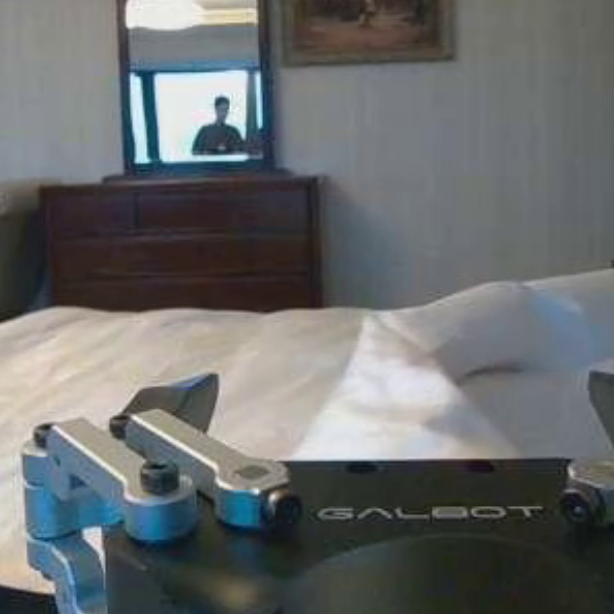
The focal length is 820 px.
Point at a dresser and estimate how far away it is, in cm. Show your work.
Pixel: (230, 242)
Opposite edges: (49, 247), (320, 241)
Size in the image = sqrt((320 - 49)^2 + (247 - 241)^2) = 271 px
Physical size ≈ 111.7 cm
Distance from the camera = focal length * physical size / size in the image = 820 * 111.7 / 271 = 338.0 cm
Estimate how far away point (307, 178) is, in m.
3.32
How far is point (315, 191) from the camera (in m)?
3.33
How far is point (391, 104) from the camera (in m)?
3.77
